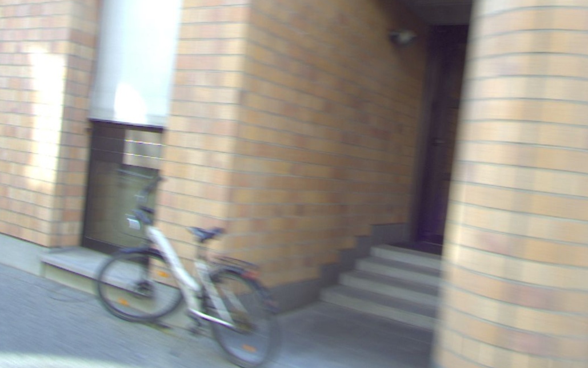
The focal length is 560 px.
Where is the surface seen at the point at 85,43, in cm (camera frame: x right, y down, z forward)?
(-212, -138, 585)

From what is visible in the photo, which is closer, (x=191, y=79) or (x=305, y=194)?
(x=191, y=79)

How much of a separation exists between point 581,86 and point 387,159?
3925 mm

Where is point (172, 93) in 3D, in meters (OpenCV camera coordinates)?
(-1.03, -0.75, 4.86)

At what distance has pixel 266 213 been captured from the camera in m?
4.96

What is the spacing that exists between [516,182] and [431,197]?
4.85 m

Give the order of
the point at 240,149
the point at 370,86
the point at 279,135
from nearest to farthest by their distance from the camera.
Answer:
the point at 240,149 → the point at 279,135 → the point at 370,86

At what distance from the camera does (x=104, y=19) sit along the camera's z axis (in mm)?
5879

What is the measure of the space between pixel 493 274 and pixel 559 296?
1.21 ft

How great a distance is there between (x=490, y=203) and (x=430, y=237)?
15.7 feet

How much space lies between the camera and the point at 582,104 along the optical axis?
119 inches

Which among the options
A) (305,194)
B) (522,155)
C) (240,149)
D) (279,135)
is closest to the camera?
(522,155)

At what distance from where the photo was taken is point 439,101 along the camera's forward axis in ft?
25.8

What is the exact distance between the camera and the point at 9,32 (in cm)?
630

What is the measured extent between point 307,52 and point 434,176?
11.4 feet

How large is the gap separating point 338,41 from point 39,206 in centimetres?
344

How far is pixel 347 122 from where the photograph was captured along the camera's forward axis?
19.6 feet

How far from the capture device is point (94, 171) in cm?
600

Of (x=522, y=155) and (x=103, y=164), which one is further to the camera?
(x=103, y=164)

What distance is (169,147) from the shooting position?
4.86m

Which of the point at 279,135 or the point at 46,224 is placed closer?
the point at 279,135

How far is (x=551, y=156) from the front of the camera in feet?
10.1

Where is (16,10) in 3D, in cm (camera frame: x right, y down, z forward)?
(-298, -180, 624)
